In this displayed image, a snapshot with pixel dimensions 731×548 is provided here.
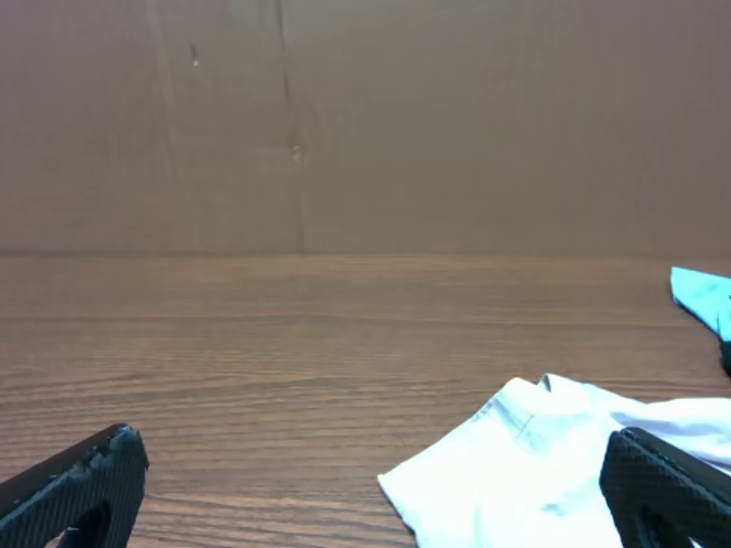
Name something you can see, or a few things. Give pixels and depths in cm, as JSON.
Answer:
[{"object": "cream garment", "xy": [576, 458], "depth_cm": 29.7}, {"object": "cardboard wall", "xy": [349, 122], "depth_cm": 56.9}]

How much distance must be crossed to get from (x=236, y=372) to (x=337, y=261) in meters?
0.235

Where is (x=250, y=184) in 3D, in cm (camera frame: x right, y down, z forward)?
(-14.1, -11.0, 61.0)

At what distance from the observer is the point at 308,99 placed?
560 mm

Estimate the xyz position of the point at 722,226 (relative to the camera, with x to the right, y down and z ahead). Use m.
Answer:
(0.438, -0.059, 0.594)

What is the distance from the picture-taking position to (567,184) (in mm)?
585

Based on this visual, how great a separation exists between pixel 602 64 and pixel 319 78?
1.012ft

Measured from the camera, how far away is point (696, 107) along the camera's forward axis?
53.7cm

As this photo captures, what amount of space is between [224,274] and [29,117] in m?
0.298

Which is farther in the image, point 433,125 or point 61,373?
point 433,125

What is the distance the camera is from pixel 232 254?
2.121ft

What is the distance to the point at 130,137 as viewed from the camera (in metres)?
0.593

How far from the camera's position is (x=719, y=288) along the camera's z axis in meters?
0.506

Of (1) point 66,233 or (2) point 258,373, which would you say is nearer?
(2) point 258,373

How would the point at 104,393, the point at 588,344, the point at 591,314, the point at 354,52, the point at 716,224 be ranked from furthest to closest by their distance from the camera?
the point at 716,224, the point at 354,52, the point at 591,314, the point at 588,344, the point at 104,393

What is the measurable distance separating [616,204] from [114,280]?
0.609 meters

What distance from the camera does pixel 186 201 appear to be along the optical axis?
626 millimetres

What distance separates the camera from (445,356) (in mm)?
431
